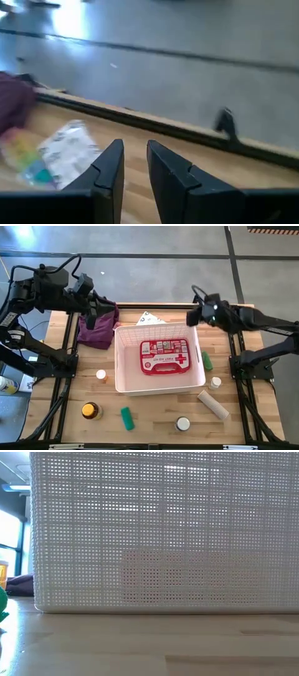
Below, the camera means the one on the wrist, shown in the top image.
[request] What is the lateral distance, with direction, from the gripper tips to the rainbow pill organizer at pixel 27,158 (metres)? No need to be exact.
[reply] Maybe 0.21 m to the left.
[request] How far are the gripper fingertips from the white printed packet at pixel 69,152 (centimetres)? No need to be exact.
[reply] About 33 cm from the white printed packet at pixel 69,152.
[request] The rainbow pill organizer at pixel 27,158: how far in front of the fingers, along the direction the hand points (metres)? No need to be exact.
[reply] Around 0.28 m to go.
